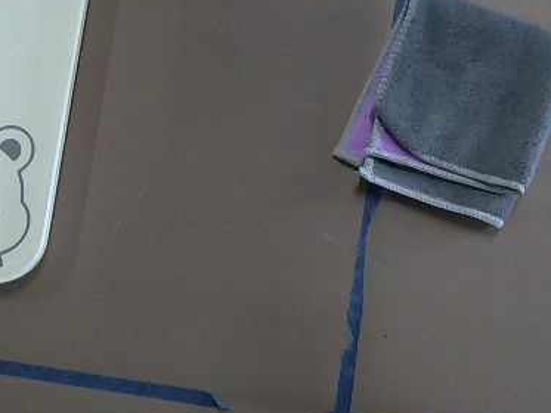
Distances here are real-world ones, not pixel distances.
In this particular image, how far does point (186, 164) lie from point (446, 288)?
7.68 inches

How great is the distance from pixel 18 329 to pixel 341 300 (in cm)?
22.0

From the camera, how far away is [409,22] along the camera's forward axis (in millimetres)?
451

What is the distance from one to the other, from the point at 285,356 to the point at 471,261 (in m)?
0.138

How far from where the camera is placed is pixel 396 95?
1.478 feet

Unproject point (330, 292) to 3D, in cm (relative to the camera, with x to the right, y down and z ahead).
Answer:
(3.6, 5.7, 44.9)

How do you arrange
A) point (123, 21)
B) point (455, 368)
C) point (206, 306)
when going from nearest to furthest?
point (455, 368) < point (206, 306) < point (123, 21)

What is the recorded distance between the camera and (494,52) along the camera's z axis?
1.467 feet

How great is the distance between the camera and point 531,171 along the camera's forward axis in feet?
1.398

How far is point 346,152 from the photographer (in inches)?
18.02

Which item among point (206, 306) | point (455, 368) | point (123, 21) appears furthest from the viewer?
point (123, 21)

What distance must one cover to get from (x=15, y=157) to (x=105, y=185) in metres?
0.068

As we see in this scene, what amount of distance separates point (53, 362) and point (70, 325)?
0.027 meters

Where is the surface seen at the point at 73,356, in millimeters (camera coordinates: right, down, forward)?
(-135, 101, 465)

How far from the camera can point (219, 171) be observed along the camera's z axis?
47.3 cm

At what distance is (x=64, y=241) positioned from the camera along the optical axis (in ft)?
1.572

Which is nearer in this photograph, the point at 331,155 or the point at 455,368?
the point at 455,368

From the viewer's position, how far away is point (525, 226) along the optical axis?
17.30 inches

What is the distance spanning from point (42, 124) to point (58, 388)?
18.2 centimetres

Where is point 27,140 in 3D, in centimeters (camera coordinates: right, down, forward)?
(-17.2, -4.5, 49.4)

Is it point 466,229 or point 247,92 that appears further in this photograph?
point 247,92

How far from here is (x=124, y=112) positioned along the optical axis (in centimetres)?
48.9

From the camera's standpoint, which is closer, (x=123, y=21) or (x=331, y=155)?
(x=331, y=155)
